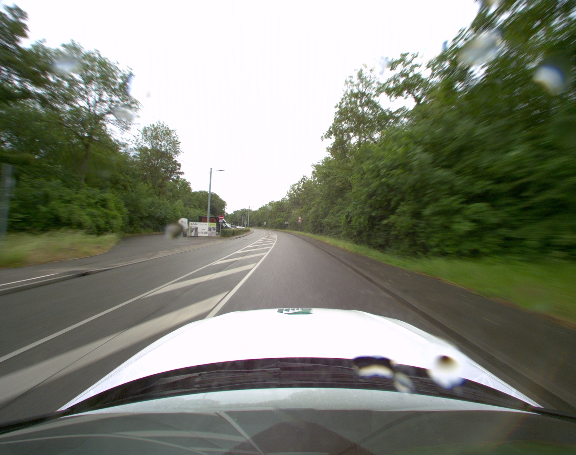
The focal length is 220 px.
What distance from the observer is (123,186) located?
30553 millimetres

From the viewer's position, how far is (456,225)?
7.13 metres

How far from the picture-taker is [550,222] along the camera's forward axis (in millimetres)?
5881

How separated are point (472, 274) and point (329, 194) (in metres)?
22.2

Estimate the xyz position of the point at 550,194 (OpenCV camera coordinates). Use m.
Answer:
(6.31, -0.77, 5.27)

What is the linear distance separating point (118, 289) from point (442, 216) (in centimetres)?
949

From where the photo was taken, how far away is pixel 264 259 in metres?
10.3

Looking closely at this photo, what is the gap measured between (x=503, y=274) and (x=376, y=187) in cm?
655

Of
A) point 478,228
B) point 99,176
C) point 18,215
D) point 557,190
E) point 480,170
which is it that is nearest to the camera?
point 557,190

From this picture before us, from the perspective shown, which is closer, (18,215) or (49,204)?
(18,215)

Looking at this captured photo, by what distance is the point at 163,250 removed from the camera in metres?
13.9

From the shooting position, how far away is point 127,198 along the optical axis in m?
30.4

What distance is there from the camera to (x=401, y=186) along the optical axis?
933 centimetres

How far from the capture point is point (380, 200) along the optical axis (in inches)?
418

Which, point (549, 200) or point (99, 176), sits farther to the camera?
point (99, 176)

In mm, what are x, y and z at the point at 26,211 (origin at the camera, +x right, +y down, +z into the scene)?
(-18736, -1035, 15216)

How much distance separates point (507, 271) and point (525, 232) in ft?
5.38

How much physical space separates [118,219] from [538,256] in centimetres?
2776

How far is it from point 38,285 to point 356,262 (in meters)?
9.66

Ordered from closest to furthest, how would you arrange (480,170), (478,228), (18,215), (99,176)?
(480,170), (478,228), (18,215), (99,176)

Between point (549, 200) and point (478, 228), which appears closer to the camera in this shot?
point (549, 200)

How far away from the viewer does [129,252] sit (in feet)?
41.8

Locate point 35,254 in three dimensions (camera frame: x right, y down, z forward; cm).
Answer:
(-1037, 111, 872)
